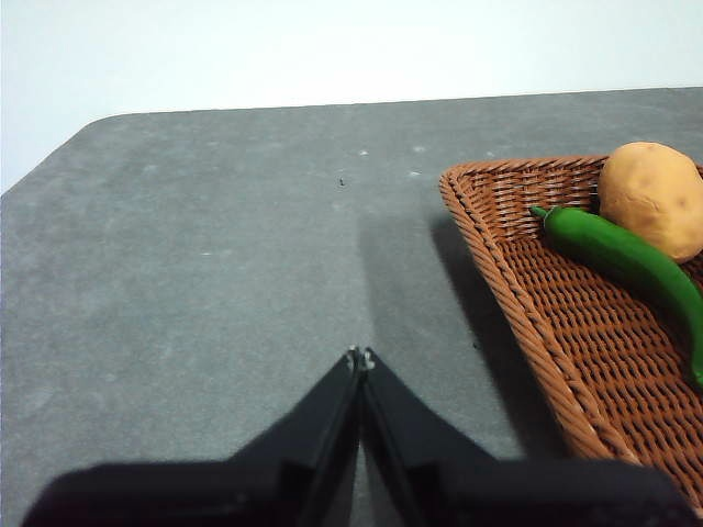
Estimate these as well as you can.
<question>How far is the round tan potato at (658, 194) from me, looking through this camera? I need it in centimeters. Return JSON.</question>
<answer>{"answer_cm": 31.8}</answer>
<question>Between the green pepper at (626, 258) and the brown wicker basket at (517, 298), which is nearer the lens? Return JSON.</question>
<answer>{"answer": "brown wicker basket"}</answer>
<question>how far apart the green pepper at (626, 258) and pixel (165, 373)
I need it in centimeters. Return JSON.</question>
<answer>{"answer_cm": 28.9}</answer>
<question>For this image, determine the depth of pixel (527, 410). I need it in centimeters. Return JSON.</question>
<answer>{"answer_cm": 26.2}</answer>
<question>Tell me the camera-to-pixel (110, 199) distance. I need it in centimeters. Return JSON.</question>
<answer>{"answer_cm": 48.6}</answer>
